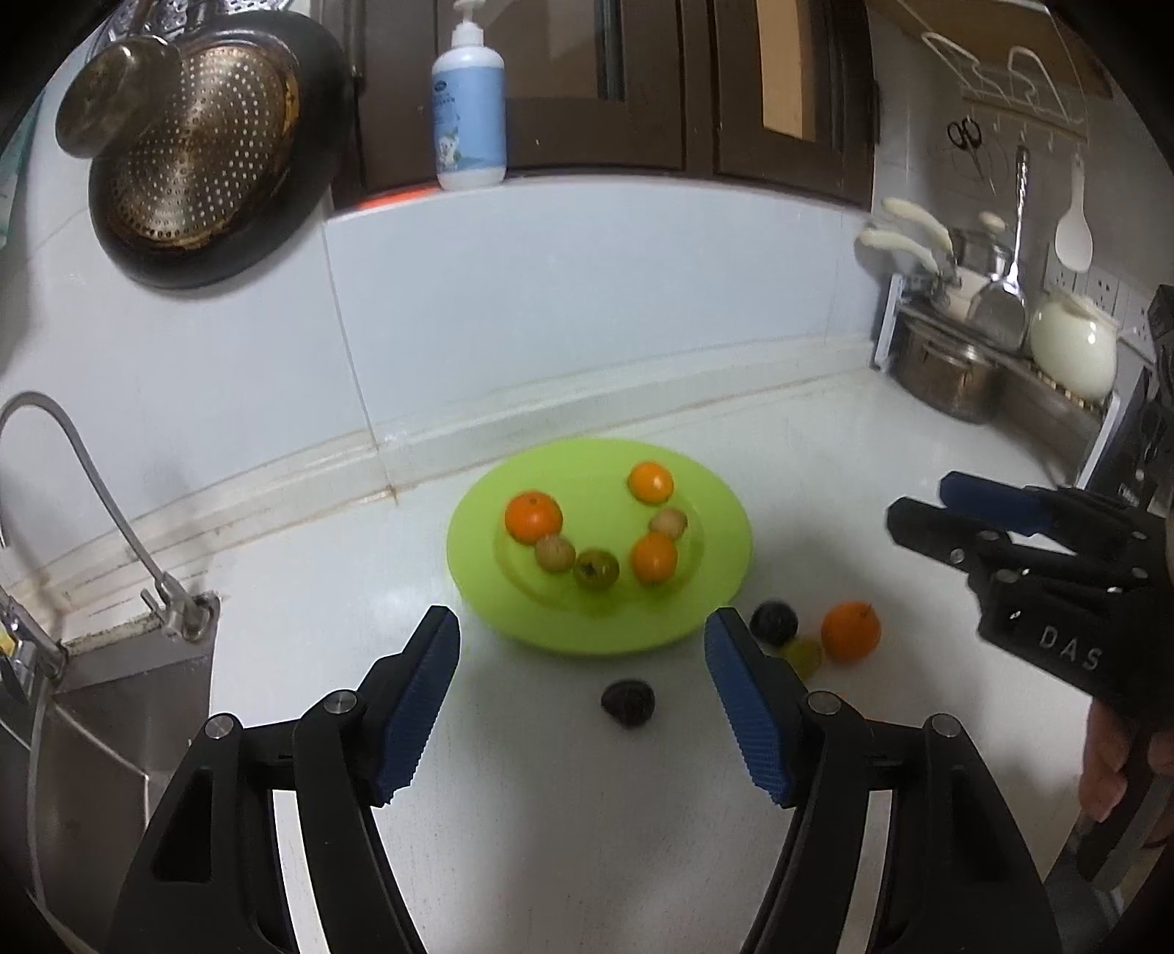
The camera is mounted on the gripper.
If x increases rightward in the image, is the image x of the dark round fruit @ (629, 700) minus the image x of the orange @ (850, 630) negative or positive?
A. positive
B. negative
B

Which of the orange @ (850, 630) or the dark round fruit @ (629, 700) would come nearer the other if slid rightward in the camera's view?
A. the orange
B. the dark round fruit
B

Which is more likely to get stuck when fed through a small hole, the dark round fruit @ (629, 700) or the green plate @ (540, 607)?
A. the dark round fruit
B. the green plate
B

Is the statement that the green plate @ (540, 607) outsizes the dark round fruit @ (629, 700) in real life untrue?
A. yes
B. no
B

